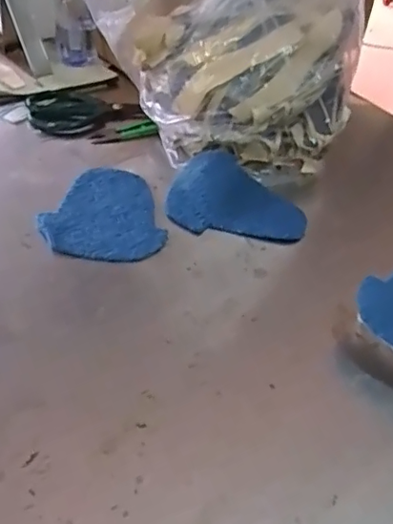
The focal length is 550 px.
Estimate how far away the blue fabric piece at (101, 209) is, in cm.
58.4
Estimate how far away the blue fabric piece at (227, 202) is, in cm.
61.6
